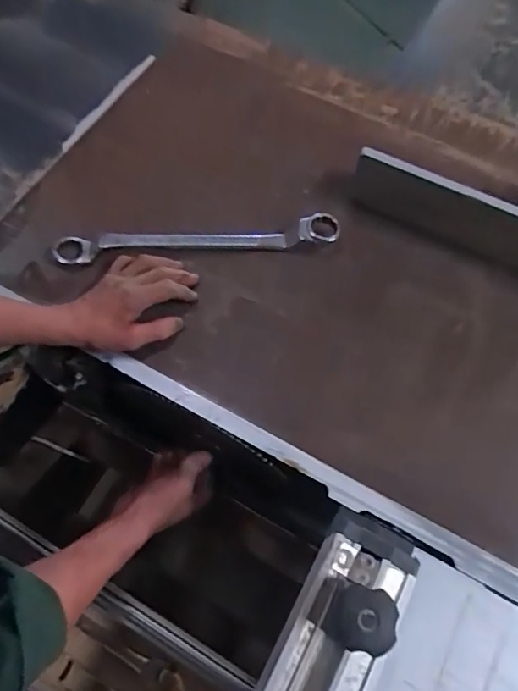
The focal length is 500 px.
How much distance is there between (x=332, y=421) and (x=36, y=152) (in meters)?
0.625

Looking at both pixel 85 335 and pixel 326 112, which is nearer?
pixel 85 335

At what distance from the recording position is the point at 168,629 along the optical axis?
57.9 centimetres

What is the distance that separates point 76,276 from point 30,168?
23.1 cm

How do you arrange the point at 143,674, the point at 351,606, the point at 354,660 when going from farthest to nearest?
1. the point at 143,674
2. the point at 354,660
3. the point at 351,606

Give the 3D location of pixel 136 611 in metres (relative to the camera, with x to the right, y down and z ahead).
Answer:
(-0.144, 0.314, 0.589)

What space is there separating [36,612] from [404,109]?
82.6 centimetres

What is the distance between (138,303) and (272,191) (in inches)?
11.21

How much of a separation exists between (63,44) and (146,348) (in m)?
0.633

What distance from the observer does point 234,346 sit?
62.2 centimetres

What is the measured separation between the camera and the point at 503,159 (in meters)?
0.759

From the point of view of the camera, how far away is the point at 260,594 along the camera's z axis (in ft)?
3.476

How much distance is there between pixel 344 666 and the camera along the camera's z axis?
42.6 cm

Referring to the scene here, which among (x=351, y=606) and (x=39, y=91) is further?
(x=39, y=91)

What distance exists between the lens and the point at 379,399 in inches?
22.89

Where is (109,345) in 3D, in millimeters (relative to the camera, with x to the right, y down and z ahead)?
(-177, -1, 591)

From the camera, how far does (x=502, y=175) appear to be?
0.743m

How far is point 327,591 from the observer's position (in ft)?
1.455

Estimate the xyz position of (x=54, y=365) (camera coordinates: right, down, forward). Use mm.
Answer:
(-299, 29, 730)

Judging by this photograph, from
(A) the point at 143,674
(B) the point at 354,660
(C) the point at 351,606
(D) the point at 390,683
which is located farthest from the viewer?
(A) the point at 143,674

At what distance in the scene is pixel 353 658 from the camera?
42.7cm

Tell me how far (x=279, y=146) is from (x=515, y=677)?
71.4 centimetres

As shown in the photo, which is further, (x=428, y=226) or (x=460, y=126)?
(x=460, y=126)
